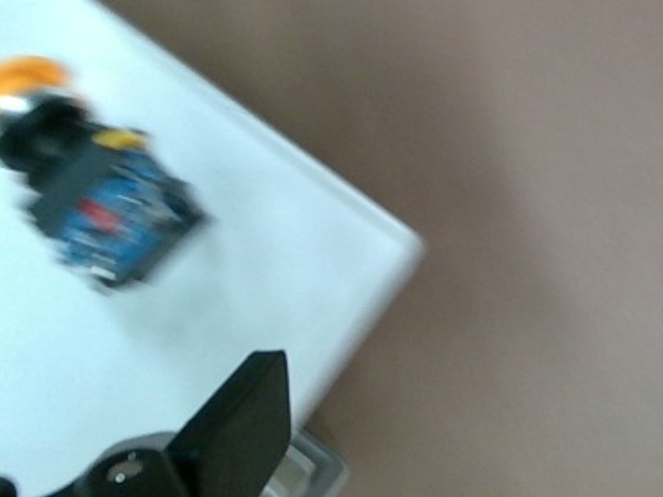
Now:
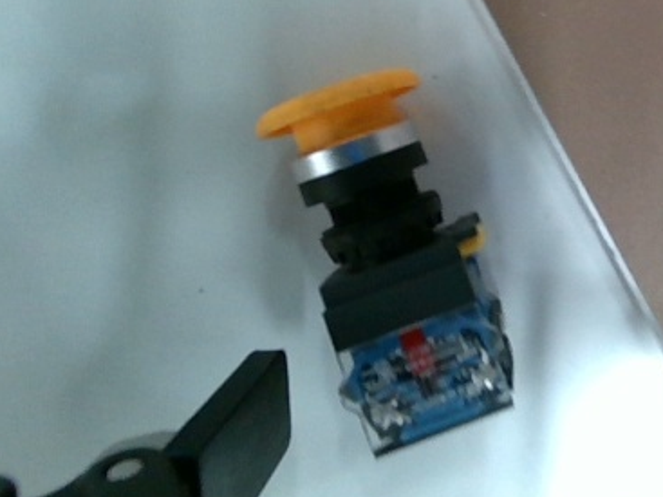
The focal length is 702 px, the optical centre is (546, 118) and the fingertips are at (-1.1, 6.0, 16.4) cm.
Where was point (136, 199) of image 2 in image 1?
out of view
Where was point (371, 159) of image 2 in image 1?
[22, 117]
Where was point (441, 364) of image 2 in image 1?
[116, 216]
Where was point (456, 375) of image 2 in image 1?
[129, 219]
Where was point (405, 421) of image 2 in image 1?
[114, 265]
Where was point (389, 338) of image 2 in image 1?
[73, 215]
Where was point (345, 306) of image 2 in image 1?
[39, 208]
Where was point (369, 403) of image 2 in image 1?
[88, 264]
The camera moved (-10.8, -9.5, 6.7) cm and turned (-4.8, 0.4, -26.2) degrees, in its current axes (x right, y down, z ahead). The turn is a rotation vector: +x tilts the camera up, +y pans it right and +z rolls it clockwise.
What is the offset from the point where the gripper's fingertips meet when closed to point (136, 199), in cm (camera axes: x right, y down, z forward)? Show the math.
Same point in image 1: out of view, so can't triangulate
Estimated depth ≈ 17.7 cm
Right of the camera ≈ -10.5 cm
Down from the camera ≈ 2.1 cm
Offset = (right, down, depth) - fingertips = (-10.5, 2.1, 17.7) - (-1.1, 6.0, 16.4) = (-9.4, -3.9, 1.3) cm
Would closing now pinch that exact spot? no
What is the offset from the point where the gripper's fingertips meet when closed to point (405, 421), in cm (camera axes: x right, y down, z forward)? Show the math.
Same point in image 1: (114, 265)
Lens distortion: small
Corrected for the turn = (114, 265) rotated by (4.8, -0.4, 26.2) degrees = (101, 1)
Disparity in y = 1 - 421 = -420 px
Pixels from centre = 1 - 118 = -117 px
Depth = (focal length · move down - pixels from centre · move ahead) / disparity = (702 · (-9.5) - (-117) · 6.7) / (-420) = (-6669 - (-783.9)) / (-420) = -5885.1 / (-420) = 14.0 cm
Right of the camera = (x - centre x) · depth / focal length = (405 - 546) · 14.0 / 702 = -2.8 cm
Down from the camera = (y - centre y) · depth / focal length = (421 - 118) · 14.0 / 702 = 6.0 cm
Offset = (right, down, depth) - fingertips = (-2.8, 6.0, 14.0) - (-1.1, 6.0, 16.4) = (-1.7, 0.0, -2.4) cm
Would closing now pinch that exact spot? yes
